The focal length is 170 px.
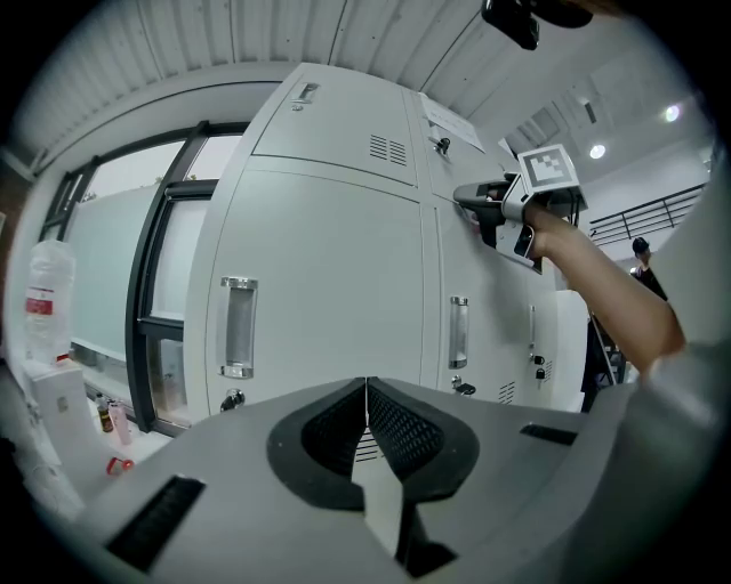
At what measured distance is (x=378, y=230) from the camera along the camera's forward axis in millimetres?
220

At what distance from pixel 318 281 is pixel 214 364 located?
0.149 meters

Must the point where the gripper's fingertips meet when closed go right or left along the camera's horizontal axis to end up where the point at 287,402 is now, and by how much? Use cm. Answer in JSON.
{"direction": "left", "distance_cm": 4.8}

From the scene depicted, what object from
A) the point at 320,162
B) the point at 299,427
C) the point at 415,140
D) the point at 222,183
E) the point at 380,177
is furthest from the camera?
the point at 415,140

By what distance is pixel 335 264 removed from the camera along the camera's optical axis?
19.8 centimetres

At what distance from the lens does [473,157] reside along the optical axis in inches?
13.36

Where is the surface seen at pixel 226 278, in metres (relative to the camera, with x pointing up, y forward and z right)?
(0.016, 0.157, -0.148)

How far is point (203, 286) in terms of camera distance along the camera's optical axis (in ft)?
0.488

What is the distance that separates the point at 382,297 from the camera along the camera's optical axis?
0.691 ft

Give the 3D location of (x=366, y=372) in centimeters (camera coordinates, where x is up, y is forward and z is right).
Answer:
(-9.3, 19.4, 0.2)

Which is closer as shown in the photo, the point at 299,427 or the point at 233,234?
the point at 299,427

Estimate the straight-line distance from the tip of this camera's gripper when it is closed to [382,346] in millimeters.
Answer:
95

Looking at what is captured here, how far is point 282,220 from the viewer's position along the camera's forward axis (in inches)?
7.24

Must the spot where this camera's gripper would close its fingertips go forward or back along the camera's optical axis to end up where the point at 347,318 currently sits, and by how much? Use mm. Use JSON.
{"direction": "forward", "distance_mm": 85}

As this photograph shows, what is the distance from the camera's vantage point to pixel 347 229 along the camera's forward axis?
0.680 ft

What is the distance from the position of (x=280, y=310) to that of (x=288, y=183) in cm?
16.3

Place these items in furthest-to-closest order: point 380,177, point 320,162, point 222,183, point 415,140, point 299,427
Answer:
point 415,140
point 380,177
point 320,162
point 222,183
point 299,427

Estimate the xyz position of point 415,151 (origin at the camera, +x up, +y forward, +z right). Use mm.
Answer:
(275, 268, 97)

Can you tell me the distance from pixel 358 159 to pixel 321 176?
7.1 centimetres

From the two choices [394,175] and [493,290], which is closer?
[394,175]

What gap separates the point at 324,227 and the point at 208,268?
143 millimetres

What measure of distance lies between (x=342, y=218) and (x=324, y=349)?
0.160m

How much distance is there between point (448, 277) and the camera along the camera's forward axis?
0.810ft

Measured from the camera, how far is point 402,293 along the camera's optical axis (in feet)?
0.722

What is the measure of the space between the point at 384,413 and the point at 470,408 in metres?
0.046

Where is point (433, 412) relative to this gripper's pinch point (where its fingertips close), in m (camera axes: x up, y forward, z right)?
(0.000, -0.044, 0.023)
